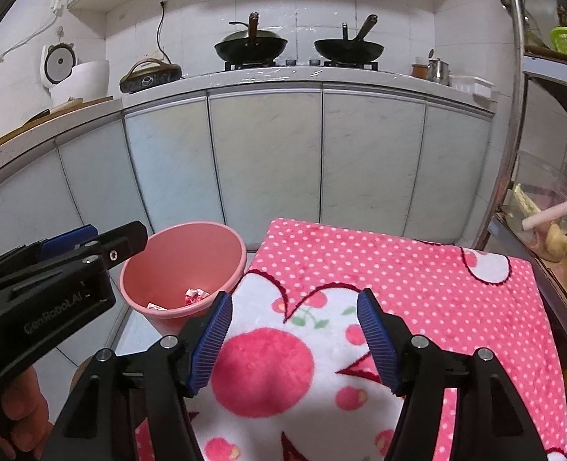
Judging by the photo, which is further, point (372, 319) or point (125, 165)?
point (125, 165)

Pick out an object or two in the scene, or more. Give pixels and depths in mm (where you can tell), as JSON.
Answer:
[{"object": "blanket", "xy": [392, 271], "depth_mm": 329}, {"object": "red-white wrapper", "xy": [195, 297]}, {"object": "bin", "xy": [168, 255], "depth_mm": 446}]

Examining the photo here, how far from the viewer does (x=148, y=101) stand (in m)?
0.70

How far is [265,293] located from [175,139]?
2.482ft

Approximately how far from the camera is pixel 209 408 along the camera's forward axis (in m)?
0.18

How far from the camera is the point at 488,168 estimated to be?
0.77 metres

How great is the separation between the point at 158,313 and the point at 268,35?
1.02 meters

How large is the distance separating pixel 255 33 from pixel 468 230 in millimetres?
1288

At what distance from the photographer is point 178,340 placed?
0.08 meters

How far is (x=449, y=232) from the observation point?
1009mm

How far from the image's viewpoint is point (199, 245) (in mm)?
465

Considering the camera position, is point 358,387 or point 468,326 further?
point 468,326

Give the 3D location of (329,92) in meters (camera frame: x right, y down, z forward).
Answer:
(0.149, -0.460, 0.703)

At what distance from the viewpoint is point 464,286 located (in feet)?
0.94

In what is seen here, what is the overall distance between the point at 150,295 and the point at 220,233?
18.3cm

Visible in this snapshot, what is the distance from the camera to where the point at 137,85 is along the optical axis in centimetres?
68.6

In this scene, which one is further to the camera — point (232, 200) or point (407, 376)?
point (232, 200)

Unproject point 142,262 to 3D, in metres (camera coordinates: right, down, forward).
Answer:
(-0.262, 0.058, 0.392)
